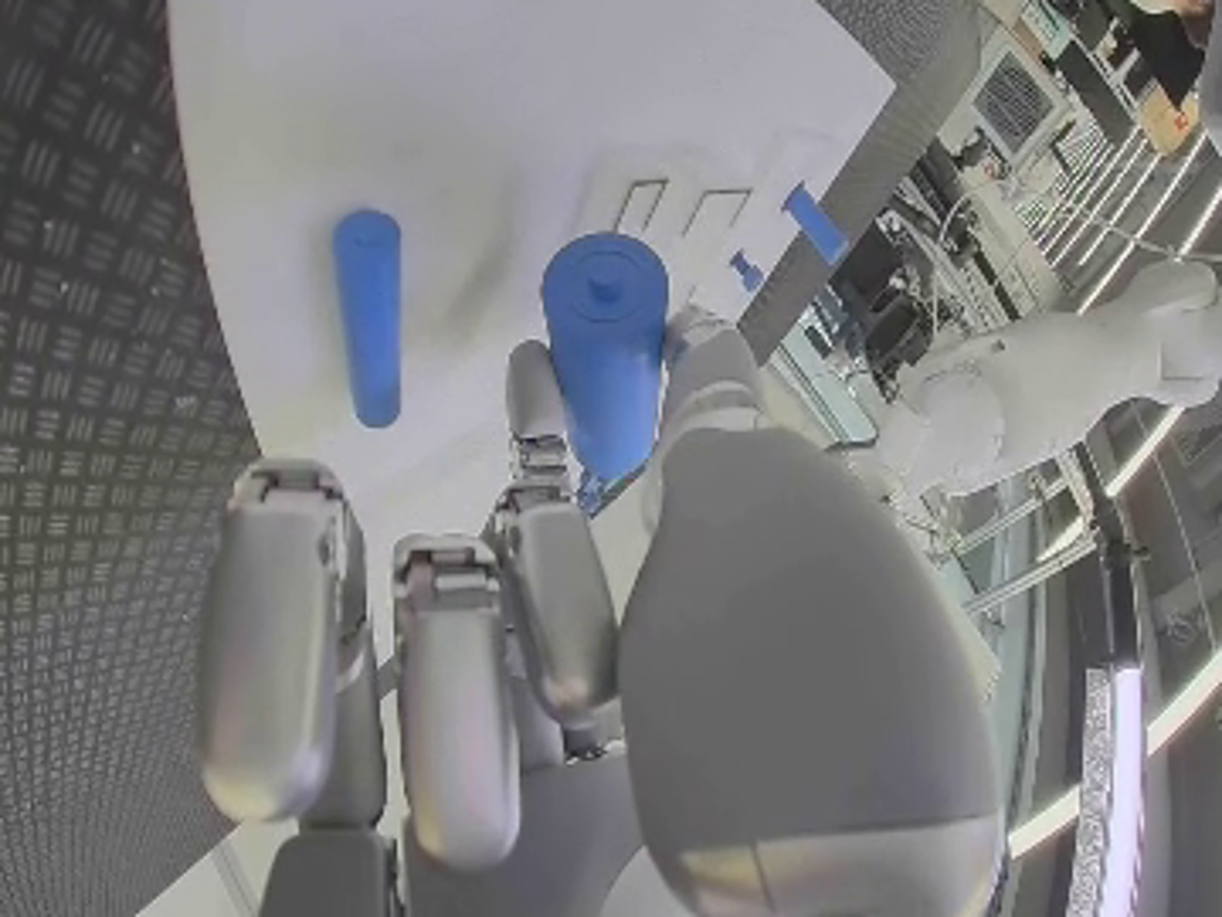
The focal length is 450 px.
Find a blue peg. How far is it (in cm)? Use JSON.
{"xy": [364, 307], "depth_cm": 8.7}
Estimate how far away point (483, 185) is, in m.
0.105
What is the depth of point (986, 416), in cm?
31.2
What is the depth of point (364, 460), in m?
0.145
